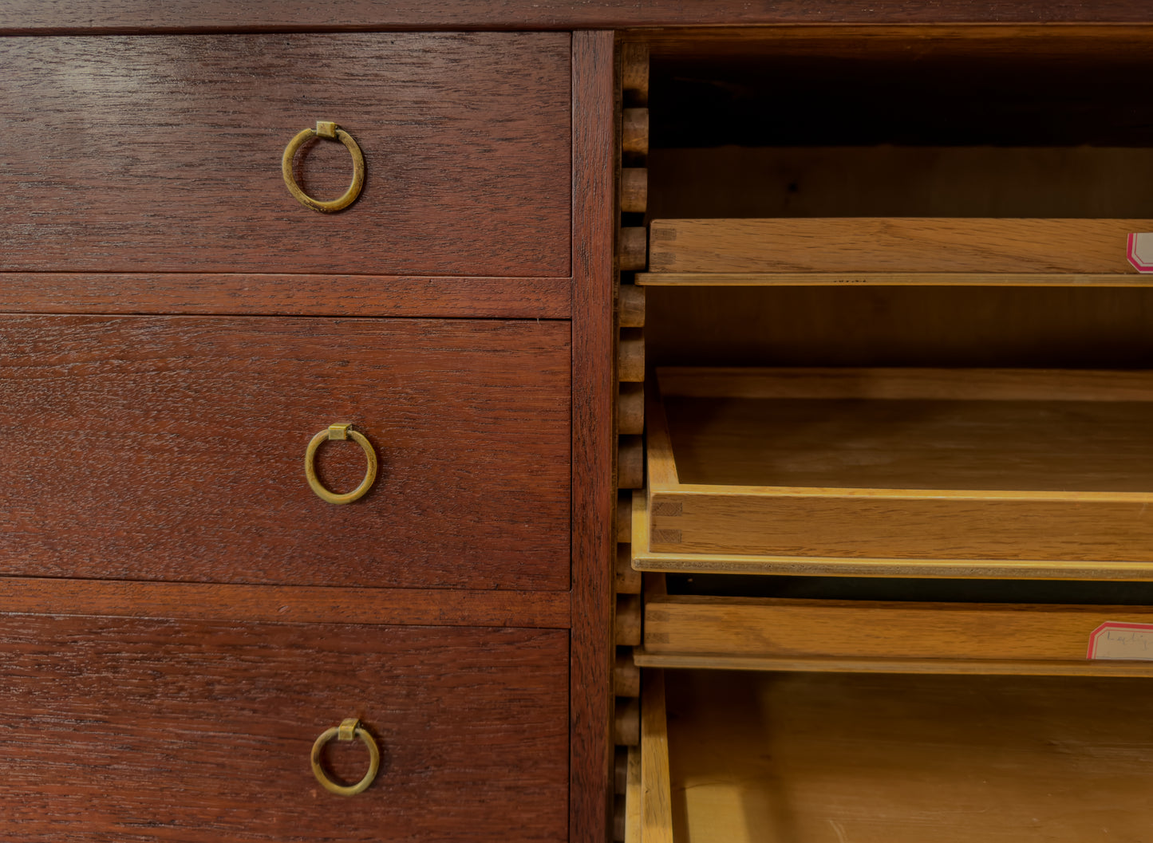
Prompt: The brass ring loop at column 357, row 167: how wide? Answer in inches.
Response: About 1.5 in.

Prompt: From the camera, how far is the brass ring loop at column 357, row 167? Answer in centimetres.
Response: About 42.6 cm.

